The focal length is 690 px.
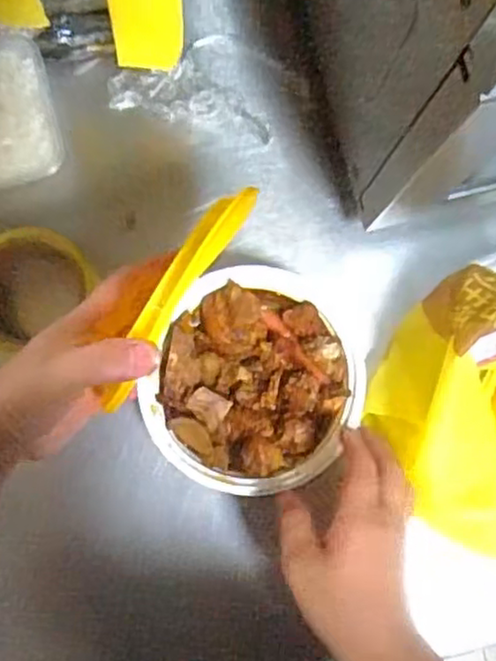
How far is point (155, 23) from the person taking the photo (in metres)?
0.496

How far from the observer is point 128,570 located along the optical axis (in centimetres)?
58.1

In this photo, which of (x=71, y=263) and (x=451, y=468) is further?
(x=71, y=263)

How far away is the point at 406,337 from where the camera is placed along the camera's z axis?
557mm

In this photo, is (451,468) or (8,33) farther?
(8,33)

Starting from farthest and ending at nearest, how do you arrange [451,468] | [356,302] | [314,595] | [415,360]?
[356,302]
[415,360]
[451,468]
[314,595]

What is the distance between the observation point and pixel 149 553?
580 millimetres

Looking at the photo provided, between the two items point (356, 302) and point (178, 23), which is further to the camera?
point (356, 302)

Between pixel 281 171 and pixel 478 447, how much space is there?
0.276 m

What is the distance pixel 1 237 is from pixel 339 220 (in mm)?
274

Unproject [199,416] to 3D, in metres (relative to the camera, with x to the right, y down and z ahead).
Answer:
(-0.036, 0.065, 0.516)

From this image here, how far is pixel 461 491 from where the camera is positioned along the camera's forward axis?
19.30 inches

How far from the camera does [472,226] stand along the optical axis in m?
0.593

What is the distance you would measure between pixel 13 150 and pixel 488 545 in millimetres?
467

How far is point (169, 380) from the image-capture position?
0.513m

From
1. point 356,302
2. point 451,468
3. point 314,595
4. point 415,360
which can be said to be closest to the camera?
point 314,595

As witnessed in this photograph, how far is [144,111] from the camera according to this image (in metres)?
0.598

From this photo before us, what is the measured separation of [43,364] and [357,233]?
1.073 ft

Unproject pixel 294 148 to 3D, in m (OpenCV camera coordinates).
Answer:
(0.039, -0.151, 0.598)

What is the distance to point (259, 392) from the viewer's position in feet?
1.720

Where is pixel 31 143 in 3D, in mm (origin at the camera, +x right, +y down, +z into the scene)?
(-170, -145, 560)

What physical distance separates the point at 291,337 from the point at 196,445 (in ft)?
0.362

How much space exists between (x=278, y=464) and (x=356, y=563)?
0.106 m
